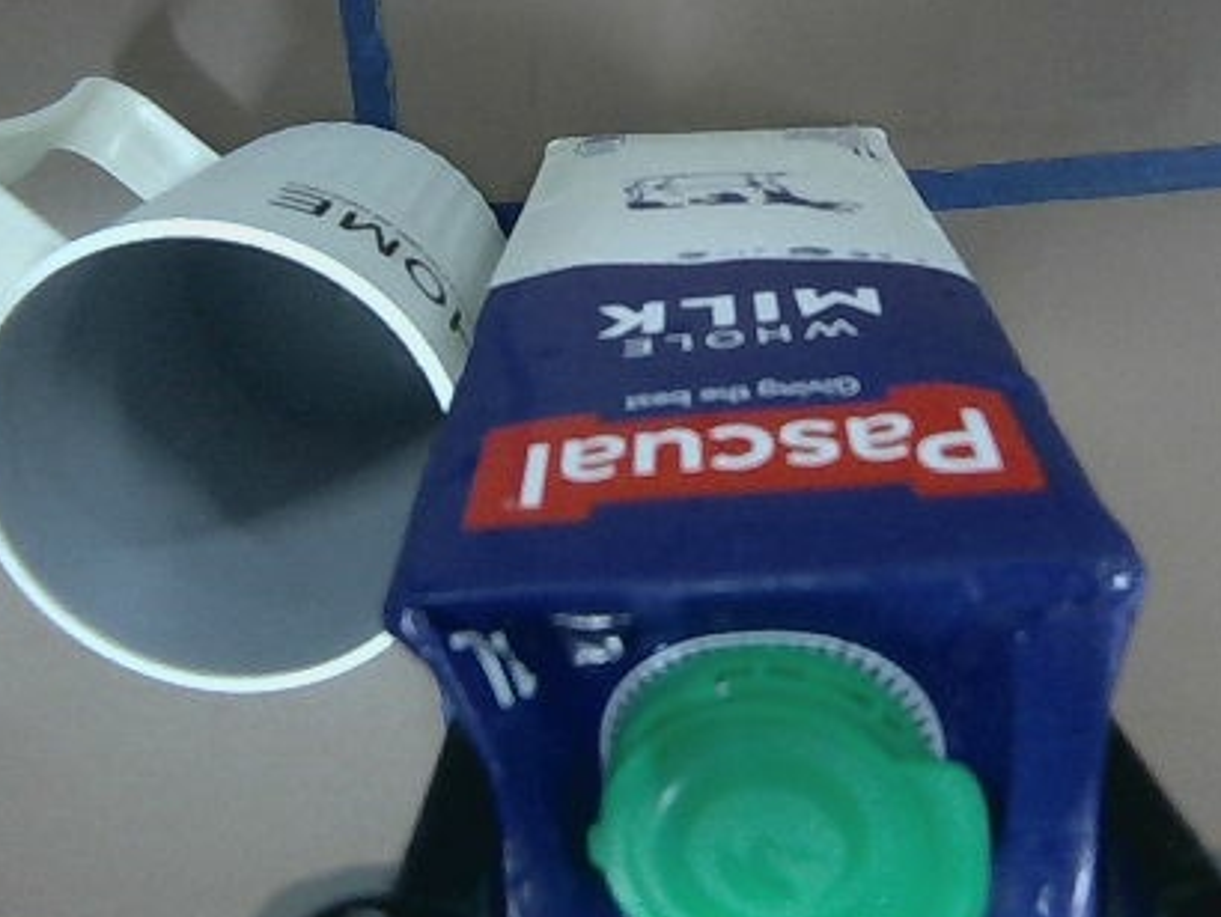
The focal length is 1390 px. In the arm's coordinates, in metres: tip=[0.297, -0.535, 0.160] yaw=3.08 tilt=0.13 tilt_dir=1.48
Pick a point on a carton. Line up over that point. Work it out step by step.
Carton: at (769, 588)
Going straight down, the gripper lands at: (728, 362)
Offset right in the picture ≈ -0.003 m
Offset up in the picture ≈ 0.042 m, after correcting for the viewing angle (in raw pixels, the point is below the landing spot)
Picture right, in the arm's axes = (cos(yaw), sin(yaw)) = (cos(3.08), sin(3.08)) = (-0.998, 0.062)
Picture up, in the arm's axes = (-sin(yaw), cos(yaw)) = (-0.062, -0.998)
Move = offset right × picture right + offset up × picture up = -0.003 × (-0.998, 0.062) + 0.042 × (-0.062, -0.998) = (0.000, -0.042) m
Goal = tip + move = (0.297, -0.535) + (0.000, -0.042) = (0.297, -0.577) m
Length of the move = √(0.000² + (-0.042)²) = 0.042 m
Lined up to begin with (within 0.02 m)? 0.042 ≥ 0.02, so no
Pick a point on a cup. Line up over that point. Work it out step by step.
Cup: at (206, 388)
Going straight down, the gripper lands at: (728, 362)
Offset right in the picture ≈ -0.114 m
Offset up in the picture ≈ 0.002 m
Picture right, in the arm's axes = (cos(yaw), sin(yaw)) = (cos(3.08), sin(3.08)) = (-0.998, 0.062)
Picture up, in the arm's axes = (-sin(yaw), cos(yaw)) = (-0.062, -0.998)
Move = offset right × picture right + offset up × picture up = -0.114 × (-0.998, 0.062) + 0.002 × (-0.062, -0.998) = (0.114, -0.009) m
Goal = tip + move = (0.297, -0.535) + (0.114, -0.009) = (0.411, -0.544) m
Length of the move = √(0.114² + (-0.009)²) = 0.114 m
Lined up to begin with (within 0.02 m)? 0.114 ≥ 0.02, so no
